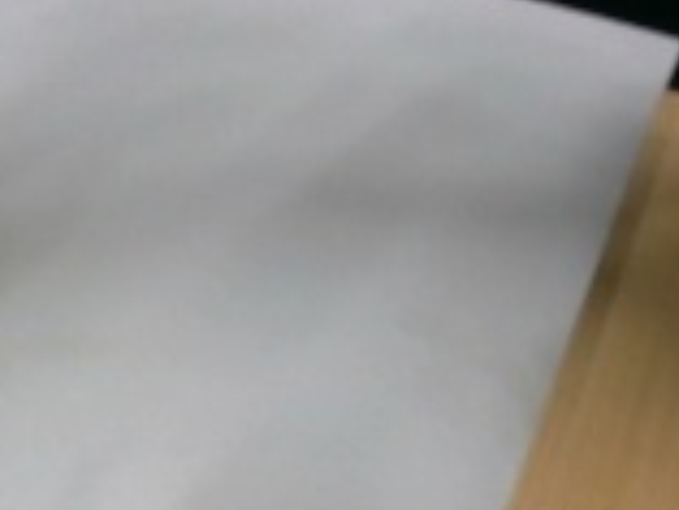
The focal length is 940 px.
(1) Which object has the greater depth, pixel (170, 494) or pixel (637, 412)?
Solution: pixel (637, 412)
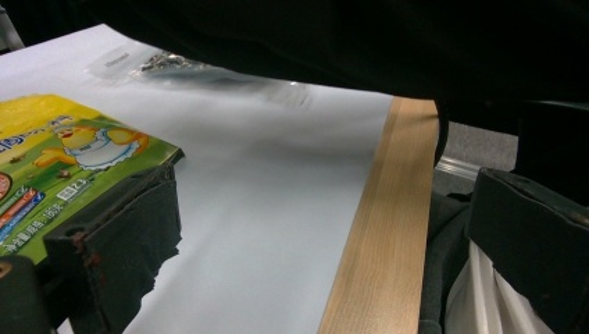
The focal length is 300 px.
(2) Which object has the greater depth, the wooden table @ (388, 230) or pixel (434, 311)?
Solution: wooden table @ (388, 230)
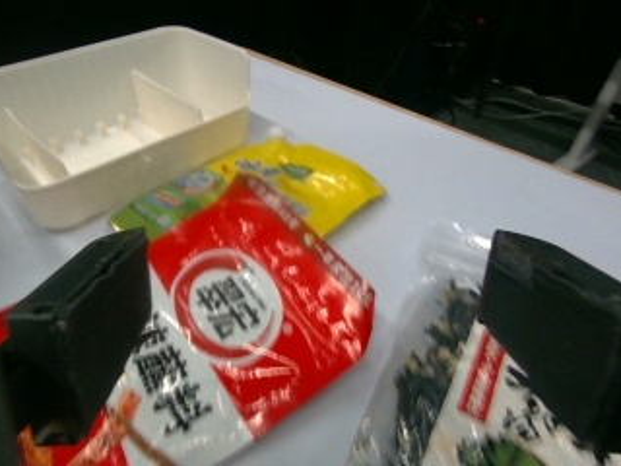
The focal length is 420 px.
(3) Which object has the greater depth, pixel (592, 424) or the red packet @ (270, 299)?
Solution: red packet @ (270, 299)
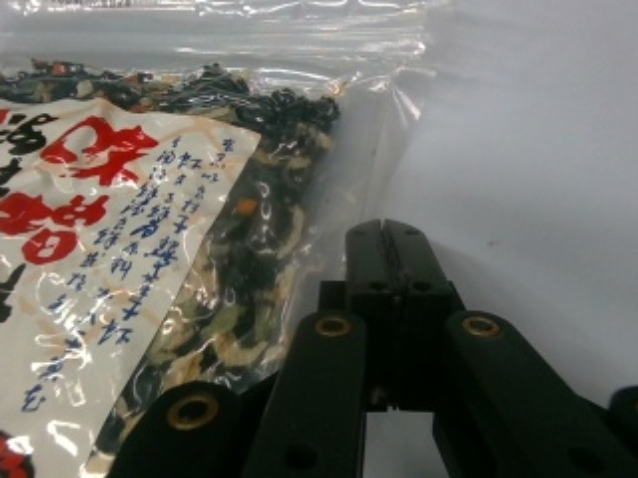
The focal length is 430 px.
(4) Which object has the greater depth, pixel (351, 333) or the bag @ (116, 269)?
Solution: bag @ (116, 269)
